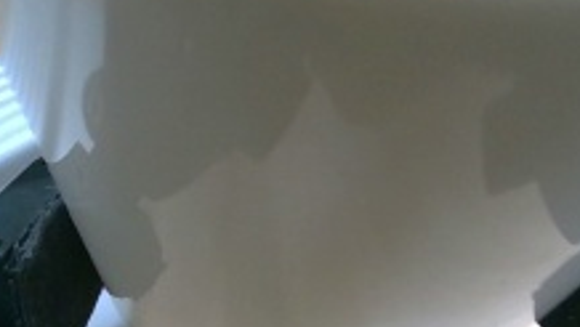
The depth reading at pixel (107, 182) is 6.0 centimeters.
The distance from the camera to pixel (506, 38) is 4.1 centimeters.
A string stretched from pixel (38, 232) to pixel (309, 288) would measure 4.0 centimeters.
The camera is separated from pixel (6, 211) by 8.1 centimeters.
